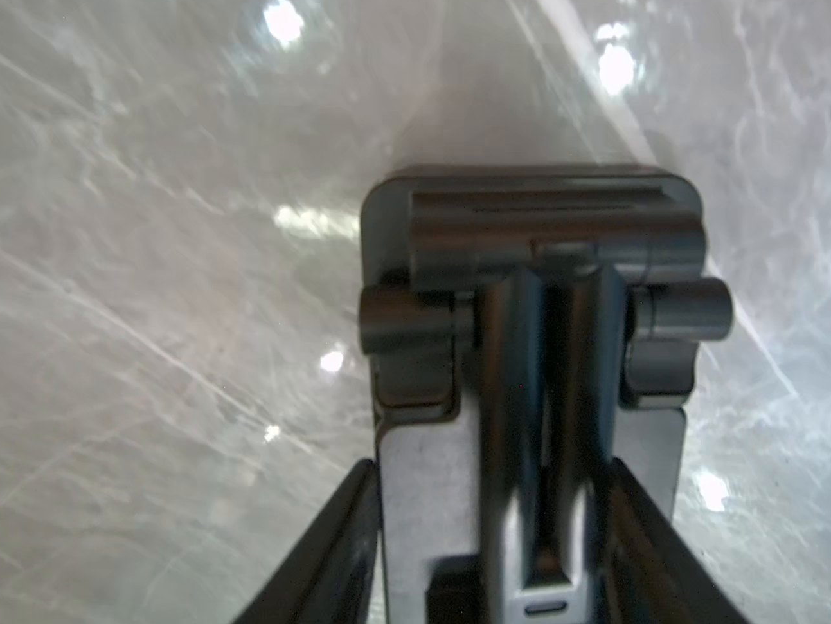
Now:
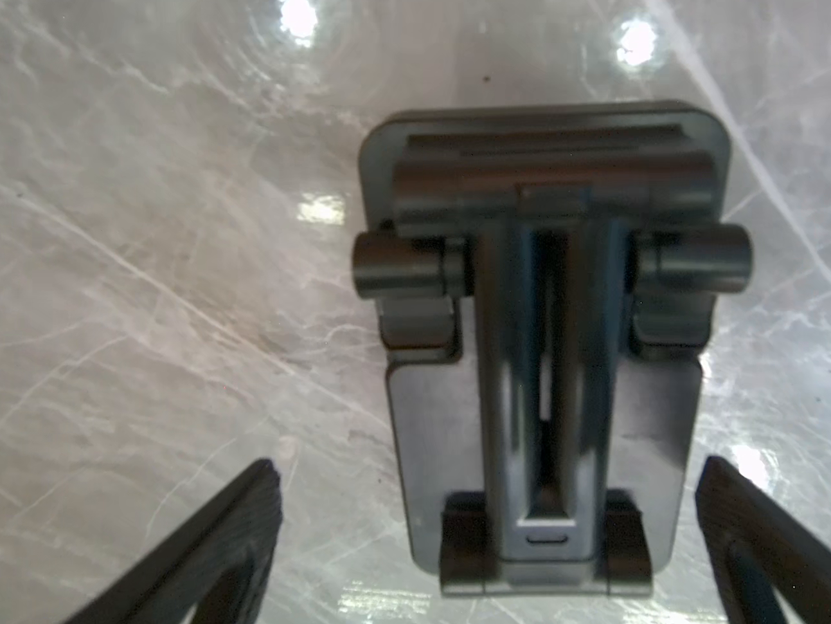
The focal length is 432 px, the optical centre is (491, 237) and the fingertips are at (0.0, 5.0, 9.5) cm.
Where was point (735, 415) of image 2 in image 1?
[707, 495]
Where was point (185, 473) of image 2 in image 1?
[194, 540]
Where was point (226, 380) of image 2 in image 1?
[246, 457]
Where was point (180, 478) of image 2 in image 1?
[189, 544]
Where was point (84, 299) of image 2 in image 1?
[117, 382]
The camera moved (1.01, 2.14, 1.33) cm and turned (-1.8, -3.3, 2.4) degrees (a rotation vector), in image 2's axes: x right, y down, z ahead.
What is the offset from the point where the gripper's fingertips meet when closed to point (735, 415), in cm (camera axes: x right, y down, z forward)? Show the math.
Same point in image 1: (707, 495)
Lens distortion: small, but non-square pixels can throw off triangulation
Depth by eye ≈ 11.3 cm
Right of the camera ≈ 6.4 cm
Down from the camera ≈ 4.4 cm
From the fingertips = (right, down, depth) − fingertips = (6.4, 4.4, 11.3) − (0.0, 5.0, 9.5) = (6.4, -0.6, 1.8) cm
Between the fingers? no
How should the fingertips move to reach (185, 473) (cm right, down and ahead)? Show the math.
Same point in image 1: (194, 540)
Lens distortion: small
Without the rotation = (194, 540) rotated by (1.8, 3.3, -2.4) degrees = (247, 521)
Disparity in x = 247 − 185 = 62 px
Pixels from centre = 247 − 491 = -244 px
Depth = (focal length × move right − pixels from centre × move ahead) / disparity = (432 × 1.01 − (-244) × 1.33) / 62 = (436.32 − (-324.52)) / 62 = 760.84 / 62 = 12.3 cm
Right of the camera ≈ -8.7 cm
Down from the camera ≈ 6.3 cm
From the fingertips = (right, down, depth) − fingertips = (-8.7, 6.3, 12.3) − (0.0, 5.0, 9.5) = (-8.7, 1.3, 2.8) cm
Between the fingers? no
